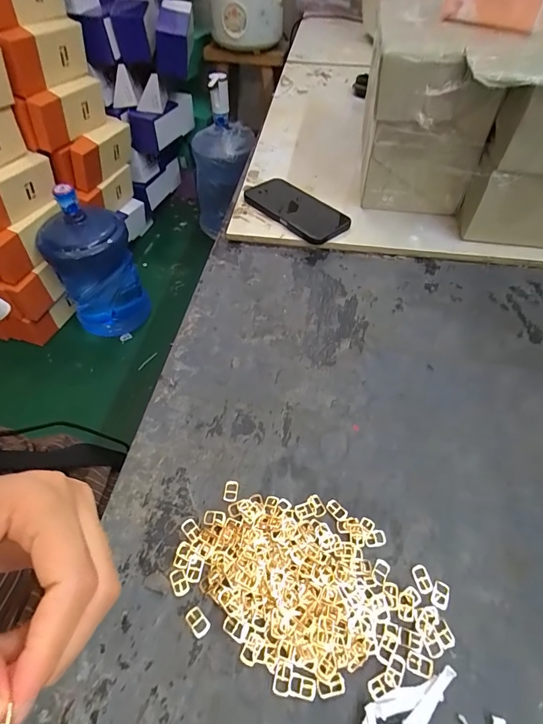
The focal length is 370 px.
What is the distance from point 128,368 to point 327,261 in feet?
3.125

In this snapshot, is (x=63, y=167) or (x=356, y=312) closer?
(x=356, y=312)

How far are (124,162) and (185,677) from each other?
1635 mm

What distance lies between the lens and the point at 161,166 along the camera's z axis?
1620 millimetres

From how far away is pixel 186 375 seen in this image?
40.8cm

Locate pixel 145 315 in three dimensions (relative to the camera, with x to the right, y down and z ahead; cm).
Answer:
(-47.4, -17.4, 141.1)

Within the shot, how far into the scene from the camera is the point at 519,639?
0.889 ft

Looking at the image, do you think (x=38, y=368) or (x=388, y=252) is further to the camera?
(x=38, y=368)

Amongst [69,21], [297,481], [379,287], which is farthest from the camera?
[69,21]

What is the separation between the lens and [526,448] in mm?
363

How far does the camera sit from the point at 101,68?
1.346 m

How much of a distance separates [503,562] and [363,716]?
0.158 m

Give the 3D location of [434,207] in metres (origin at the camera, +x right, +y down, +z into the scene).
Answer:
(0.245, -0.231, 0.560)

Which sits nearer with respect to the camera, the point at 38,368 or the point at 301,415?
the point at 301,415

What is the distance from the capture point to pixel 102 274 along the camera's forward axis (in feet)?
3.834

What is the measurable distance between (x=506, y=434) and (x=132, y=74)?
1740 millimetres

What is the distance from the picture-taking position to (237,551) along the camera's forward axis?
0.973 feet

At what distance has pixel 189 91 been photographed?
1.628m

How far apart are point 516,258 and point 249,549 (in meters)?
0.509

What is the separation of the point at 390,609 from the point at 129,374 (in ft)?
3.745

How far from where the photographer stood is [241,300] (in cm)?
48.3

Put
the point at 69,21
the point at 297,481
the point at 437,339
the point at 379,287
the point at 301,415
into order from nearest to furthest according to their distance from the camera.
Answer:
1. the point at 297,481
2. the point at 301,415
3. the point at 437,339
4. the point at 379,287
5. the point at 69,21

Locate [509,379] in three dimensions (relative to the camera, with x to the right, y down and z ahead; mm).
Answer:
(259, 19, 407)
